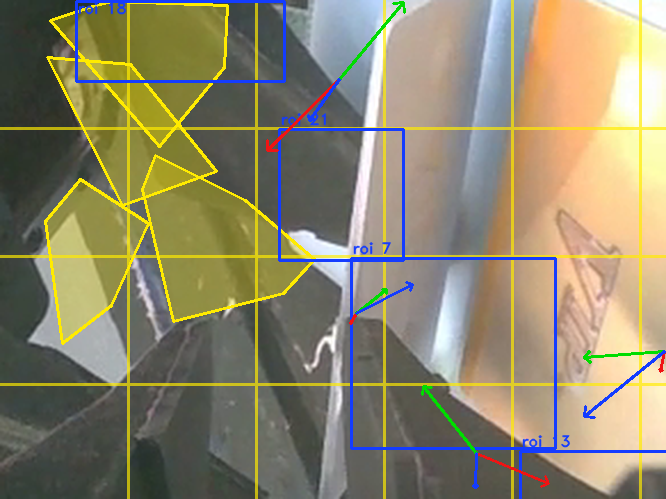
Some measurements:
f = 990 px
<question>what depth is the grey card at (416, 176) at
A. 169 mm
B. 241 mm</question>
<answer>A</answer>
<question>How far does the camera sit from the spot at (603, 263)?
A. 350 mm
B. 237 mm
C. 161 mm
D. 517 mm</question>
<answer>C</answer>
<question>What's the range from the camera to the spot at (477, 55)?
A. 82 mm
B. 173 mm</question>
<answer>B</answer>
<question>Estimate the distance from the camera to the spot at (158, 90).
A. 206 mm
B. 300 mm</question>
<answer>A</answer>
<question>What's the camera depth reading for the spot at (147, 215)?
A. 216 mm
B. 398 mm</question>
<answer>B</answer>
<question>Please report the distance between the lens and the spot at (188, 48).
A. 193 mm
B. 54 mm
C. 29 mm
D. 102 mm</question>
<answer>A</answer>
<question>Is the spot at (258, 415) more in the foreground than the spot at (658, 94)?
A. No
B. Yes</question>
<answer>A</answer>
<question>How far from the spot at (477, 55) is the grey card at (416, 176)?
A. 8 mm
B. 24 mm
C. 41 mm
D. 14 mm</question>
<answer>B</answer>
